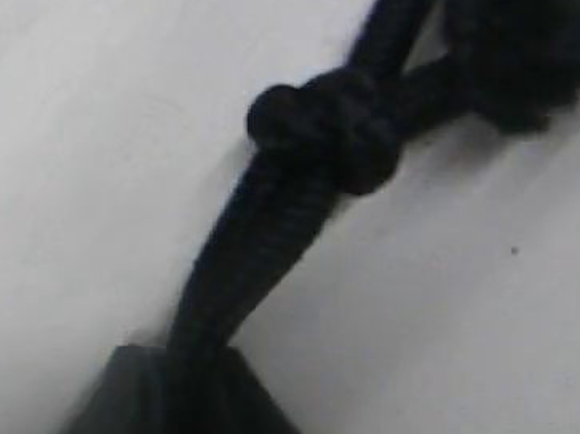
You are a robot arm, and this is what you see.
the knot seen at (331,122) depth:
0.114 metres.
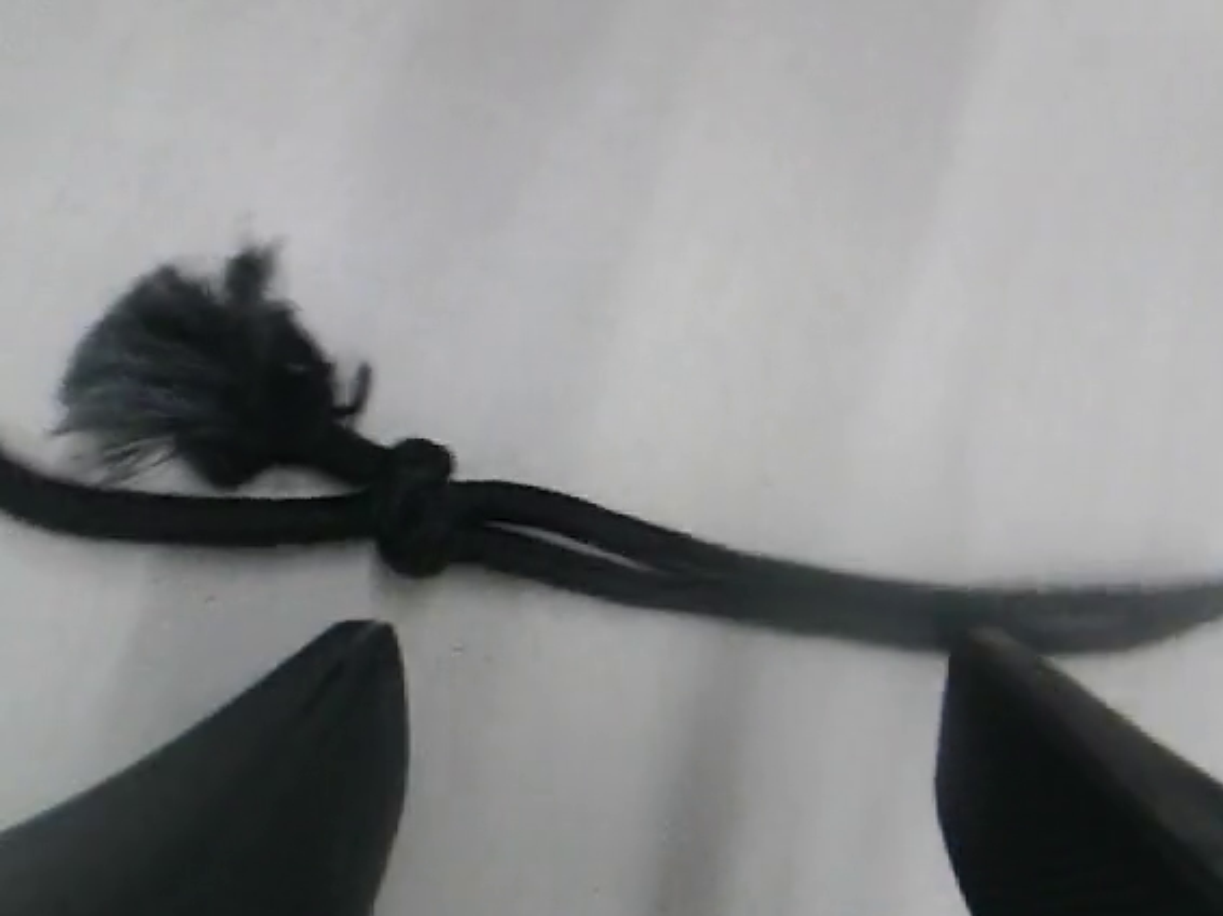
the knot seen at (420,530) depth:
0.174 metres.
